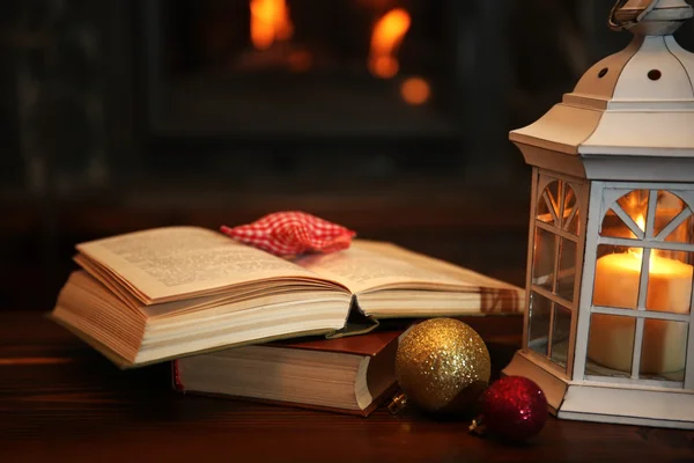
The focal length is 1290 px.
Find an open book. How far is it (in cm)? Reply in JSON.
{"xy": [250, 293], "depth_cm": 72.3}
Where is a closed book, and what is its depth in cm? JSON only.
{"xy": [298, 372], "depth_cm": 71.4}
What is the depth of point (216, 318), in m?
0.708
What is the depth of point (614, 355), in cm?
70.8
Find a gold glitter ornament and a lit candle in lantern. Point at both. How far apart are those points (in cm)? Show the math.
Gold glitter ornament: pixel (442, 365), depth ~ 68.8 cm
Lit candle in lantern: pixel (626, 296), depth ~ 69.8 cm
Offset in the image plane ~ 10.7 cm
Depth offset = 69.8 - 68.8 = 1.0 cm
Distance = sqrt(offset in the image plane**2 + depth offset**2) = sqrt(10.7**2 + 1.0**2) = 10.7 cm
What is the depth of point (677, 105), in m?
0.688
